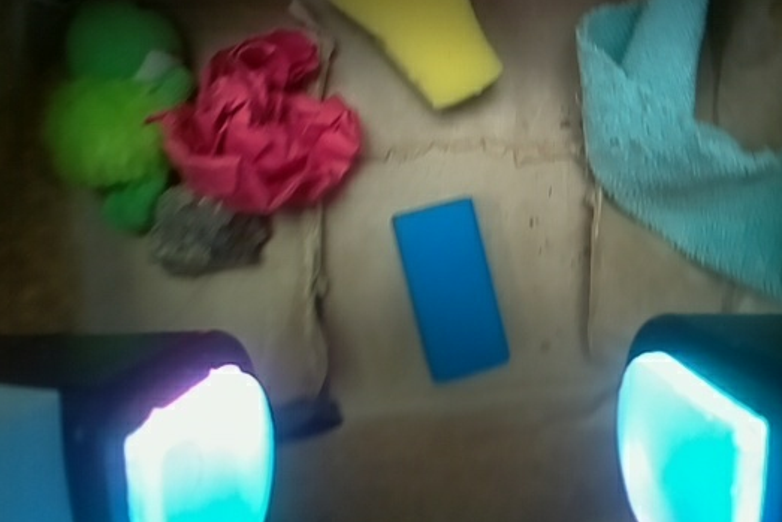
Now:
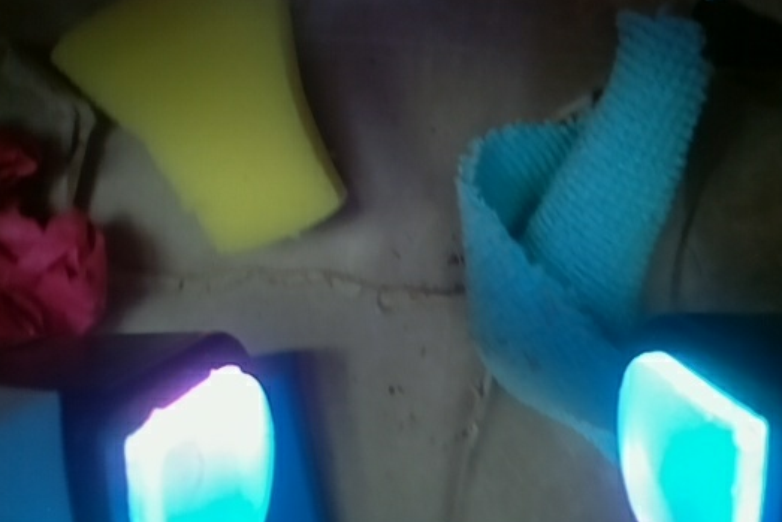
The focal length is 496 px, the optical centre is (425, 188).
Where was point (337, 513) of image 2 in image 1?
[503, 310]
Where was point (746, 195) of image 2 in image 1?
[752, 51]
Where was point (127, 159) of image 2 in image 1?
[346, 77]
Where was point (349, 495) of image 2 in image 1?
[510, 295]
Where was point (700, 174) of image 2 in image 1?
[720, 44]
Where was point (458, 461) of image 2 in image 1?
[583, 263]
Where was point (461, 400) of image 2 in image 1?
[580, 218]
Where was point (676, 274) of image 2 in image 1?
[715, 116]
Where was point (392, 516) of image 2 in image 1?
[541, 310]
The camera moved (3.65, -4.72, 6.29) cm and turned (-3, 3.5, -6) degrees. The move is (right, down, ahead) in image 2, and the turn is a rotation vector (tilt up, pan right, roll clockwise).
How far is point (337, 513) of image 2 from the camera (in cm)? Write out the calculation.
Same point in image 1: (503, 310)
Lens distortion: too large to triangulate
Estimated depth ≈ 12.5 cm
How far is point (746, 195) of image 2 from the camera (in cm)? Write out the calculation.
Same point in image 1: (752, 51)
Lens distortion: too large to triangulate
Estimated depth ≈ 11.1 cm
